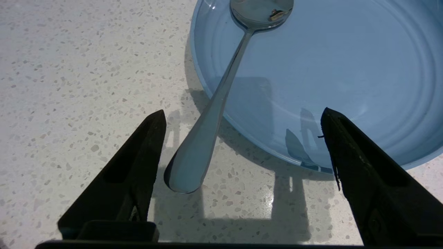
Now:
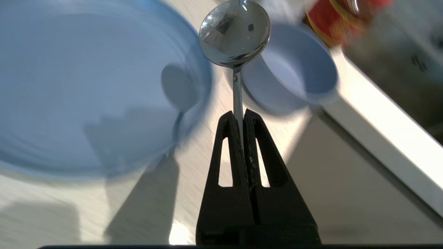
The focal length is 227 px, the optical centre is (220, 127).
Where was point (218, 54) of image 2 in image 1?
moved
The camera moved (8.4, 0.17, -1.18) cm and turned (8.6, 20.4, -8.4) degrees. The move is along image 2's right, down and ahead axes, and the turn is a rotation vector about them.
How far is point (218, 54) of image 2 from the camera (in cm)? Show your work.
In image 1: it moved, so can't triangulate
Depth by eye ~ 14.9 cm
